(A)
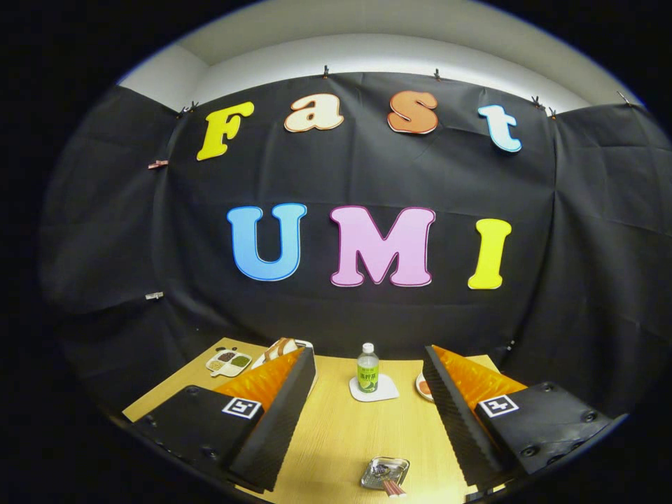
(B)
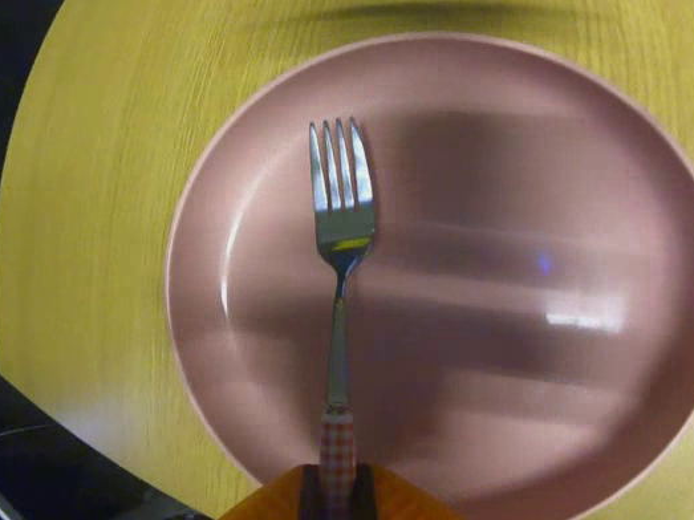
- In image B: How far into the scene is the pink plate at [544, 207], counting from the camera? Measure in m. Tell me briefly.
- Its depth is about 0.145 metres.
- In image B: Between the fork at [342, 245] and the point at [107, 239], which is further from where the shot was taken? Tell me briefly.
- The farther one is the point at [107, 239].
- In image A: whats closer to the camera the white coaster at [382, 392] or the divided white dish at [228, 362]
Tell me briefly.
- the white coaster
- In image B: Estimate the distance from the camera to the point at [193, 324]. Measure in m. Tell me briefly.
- The point at [193, 324] sits about 0.177 metres away.
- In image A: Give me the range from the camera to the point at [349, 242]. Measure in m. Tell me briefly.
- The camera is 0.799 metres from the point at [349, 242].
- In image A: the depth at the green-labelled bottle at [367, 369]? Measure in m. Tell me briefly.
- Roughly 0.548 metres.
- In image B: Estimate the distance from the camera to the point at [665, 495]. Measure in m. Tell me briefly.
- The camera is 0.119 metres from the point at [665, 495].
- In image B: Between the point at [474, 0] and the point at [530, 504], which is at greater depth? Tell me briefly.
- The point at [474, 0] lies farther out.
